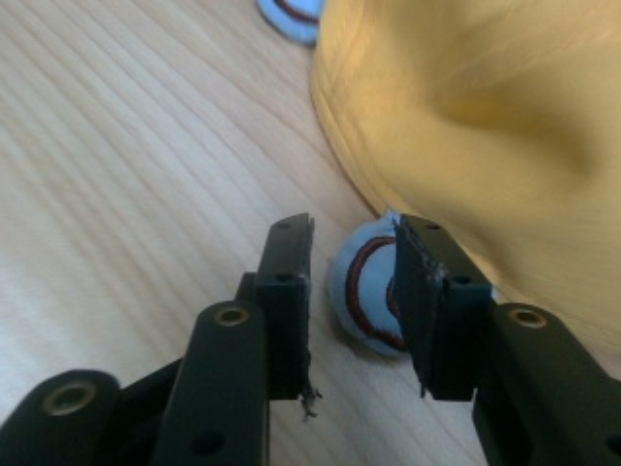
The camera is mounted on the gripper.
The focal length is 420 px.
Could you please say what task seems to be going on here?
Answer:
Picking up a small round object.
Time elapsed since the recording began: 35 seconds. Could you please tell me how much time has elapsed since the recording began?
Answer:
35 seconds.
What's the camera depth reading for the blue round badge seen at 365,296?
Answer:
From the viewpoint of this photo, the blue round badge seen at 365,296 is 11 centimeters away.
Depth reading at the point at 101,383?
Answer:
The point at 101,383 has a depth from the camera of 6 centimeters.
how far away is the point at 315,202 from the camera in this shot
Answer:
The depth of the point at 315,202 is 14 centimeters.
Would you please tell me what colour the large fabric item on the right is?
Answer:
The large fabric item is yellow.
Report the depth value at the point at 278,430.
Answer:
The scene depth at the point at 278,430 is 12 centimeters.
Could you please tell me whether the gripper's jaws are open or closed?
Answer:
They are open.
